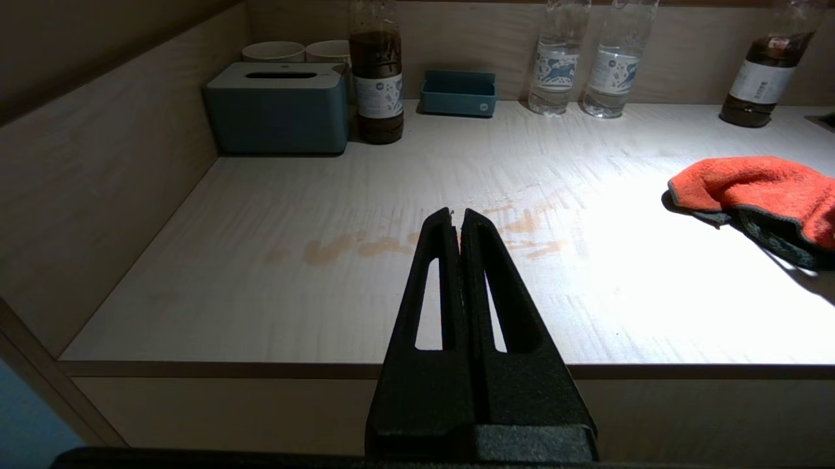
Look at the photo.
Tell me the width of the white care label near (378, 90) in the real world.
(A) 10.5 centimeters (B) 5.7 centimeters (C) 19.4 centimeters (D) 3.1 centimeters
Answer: B
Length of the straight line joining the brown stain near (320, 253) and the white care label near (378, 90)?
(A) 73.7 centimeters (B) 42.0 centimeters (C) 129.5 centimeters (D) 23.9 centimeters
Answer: D
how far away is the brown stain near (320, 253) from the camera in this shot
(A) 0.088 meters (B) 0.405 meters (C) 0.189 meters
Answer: B
